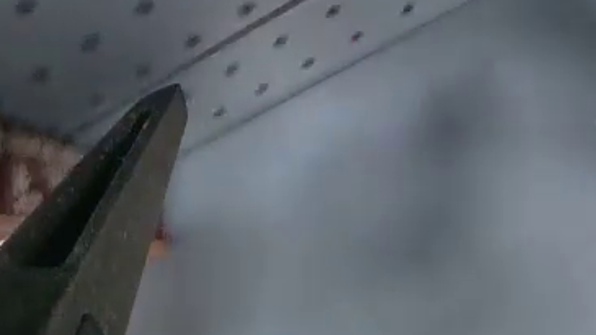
camera depth of the spot at pixel 324,159: 24 cm
the spot at pixel 405,209 vs the spot at pixel 262,188 nearer: the spot at pixel 405,209
farther of the spot at pixel 327,203 and the spot at pixel 85,224: the spot at pixel 327,203
camera range to the spot at pixel 315,250: 23 cm
the spot at pixel 242,201 depth from viewpoint: 25 cm
measured distance the spot at pixel 324,159 to the spot at pixel 242,201: 5 cm
d(the spot at pixel 315,250, the spot at pixel 262,188): 4 cm
